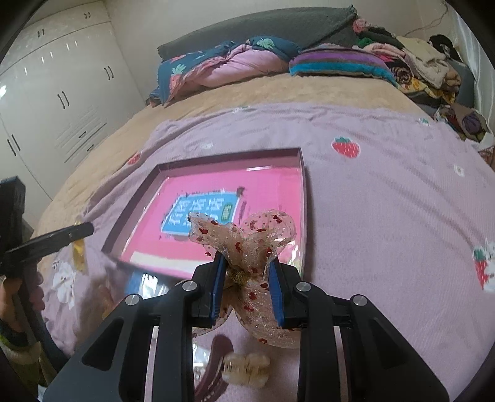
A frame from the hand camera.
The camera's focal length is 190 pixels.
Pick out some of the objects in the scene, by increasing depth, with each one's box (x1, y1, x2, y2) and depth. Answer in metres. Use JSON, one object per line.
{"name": "pink shallow box", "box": [102, 148, 307, 280], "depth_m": 0.291}
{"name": "purple striped pillow", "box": [289, 44, 397, 87], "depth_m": 0.728}
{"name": "blue floral blanket", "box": [149, 36, 299, 105], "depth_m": 0.984}

